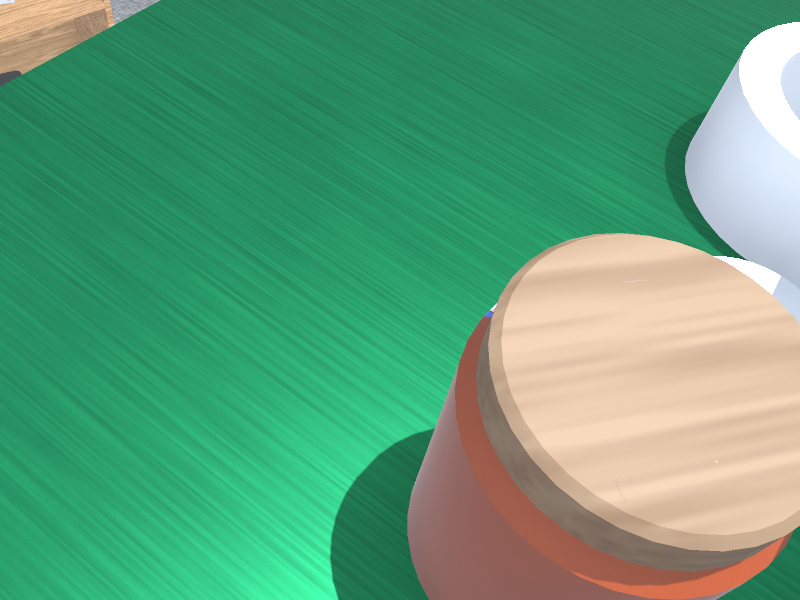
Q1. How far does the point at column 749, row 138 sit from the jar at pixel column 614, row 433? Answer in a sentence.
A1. It's about 18.9 cm.

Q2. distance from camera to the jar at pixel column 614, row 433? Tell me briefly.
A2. Looks like 13.3 cm.

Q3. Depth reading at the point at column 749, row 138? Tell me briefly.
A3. Depth: 27.8 cm.

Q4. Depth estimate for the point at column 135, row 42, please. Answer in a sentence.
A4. I'd estimate 32.7 cm.

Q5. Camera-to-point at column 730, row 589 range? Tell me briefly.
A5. 14.2 cm from the camera.

